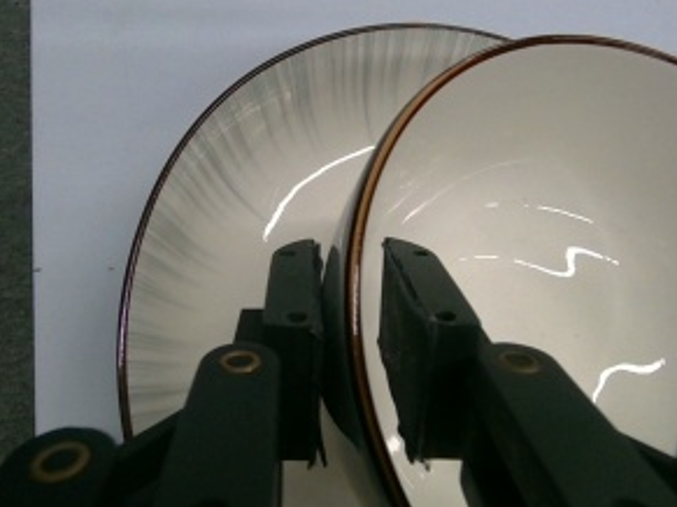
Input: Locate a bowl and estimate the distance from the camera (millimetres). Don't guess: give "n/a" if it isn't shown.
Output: 596,243, 132 mm
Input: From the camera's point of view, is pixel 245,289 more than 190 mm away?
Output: No.
